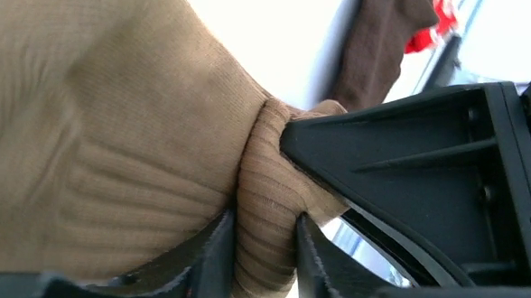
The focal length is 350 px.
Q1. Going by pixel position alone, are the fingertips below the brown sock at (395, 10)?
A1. Yes.

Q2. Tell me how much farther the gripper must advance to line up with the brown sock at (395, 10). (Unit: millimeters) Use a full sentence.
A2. For the fingertips to be even with the brown sock at (395, 10), the arm must advance 136 millimeters.

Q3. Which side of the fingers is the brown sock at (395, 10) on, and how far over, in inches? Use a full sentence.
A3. Measured left/right from the fingertips, the brown sock at (395, 10) sits 3.0 inches right.

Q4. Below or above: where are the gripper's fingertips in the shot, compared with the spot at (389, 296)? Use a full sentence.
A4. The gripper's fingertips appear above the spot at (389, 296) in the shot.

